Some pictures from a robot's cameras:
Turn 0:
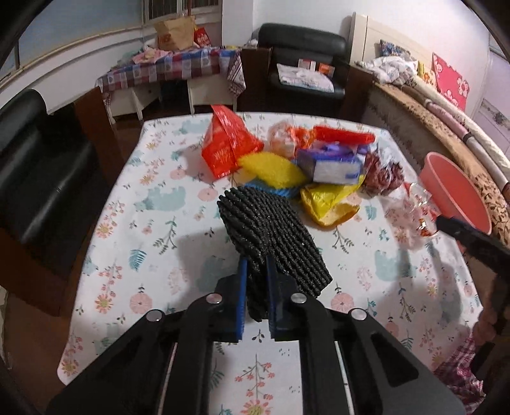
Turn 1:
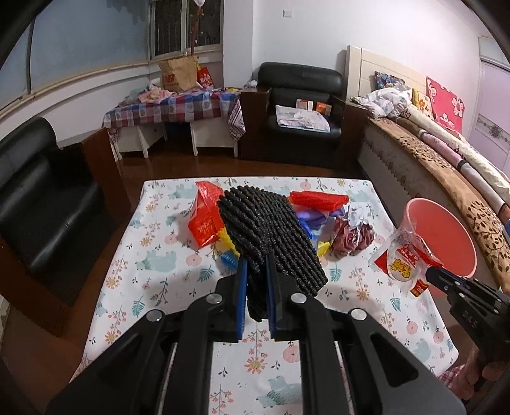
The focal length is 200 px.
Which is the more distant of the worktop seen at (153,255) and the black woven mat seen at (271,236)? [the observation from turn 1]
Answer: The worktop
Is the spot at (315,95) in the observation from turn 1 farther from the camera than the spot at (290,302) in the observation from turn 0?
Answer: Yes
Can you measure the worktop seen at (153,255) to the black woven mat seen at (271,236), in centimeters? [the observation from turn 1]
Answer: 21.8 centimetres
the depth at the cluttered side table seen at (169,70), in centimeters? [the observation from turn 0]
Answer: 104.2 centimetres
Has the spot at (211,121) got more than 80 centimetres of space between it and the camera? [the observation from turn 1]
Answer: Yes
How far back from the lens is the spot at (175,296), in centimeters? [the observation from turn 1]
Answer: 22.1 centimetres
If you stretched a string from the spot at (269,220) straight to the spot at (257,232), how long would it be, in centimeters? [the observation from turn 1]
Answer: 1.8 centimetres
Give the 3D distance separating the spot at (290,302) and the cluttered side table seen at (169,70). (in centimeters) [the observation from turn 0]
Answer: 155.5 centimetres
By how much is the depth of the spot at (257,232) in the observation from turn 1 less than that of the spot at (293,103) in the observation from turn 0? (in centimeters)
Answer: 104.9 centimetres
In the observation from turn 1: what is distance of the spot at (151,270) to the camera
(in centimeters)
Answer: 24.5 centimetres
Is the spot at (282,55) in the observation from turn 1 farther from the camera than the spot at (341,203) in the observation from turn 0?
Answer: Yes
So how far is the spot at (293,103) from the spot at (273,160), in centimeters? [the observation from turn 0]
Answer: 118.4 centimetres
